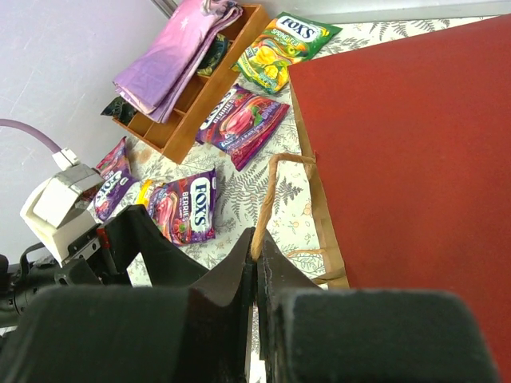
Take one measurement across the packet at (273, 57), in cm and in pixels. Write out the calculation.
Physical size ≈ 15.0 cm
Endpoints: (250, 80), (311, 21)
Apparent size = √((311 − 250)² + (80 − 21)²) = 85 px
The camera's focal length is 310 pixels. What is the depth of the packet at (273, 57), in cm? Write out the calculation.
Distance from the camera = focal length × physical size / apparent size = 310 × 15.0 / 85 = 54.7 cm
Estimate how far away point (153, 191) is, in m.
0.58
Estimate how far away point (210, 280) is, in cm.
8.3
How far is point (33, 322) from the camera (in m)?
0.03
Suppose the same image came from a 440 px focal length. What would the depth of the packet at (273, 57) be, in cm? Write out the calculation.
Distance from the camera = focal length × physical size / apparent size = 440 × 15.0 / 85 = 77.6 cm
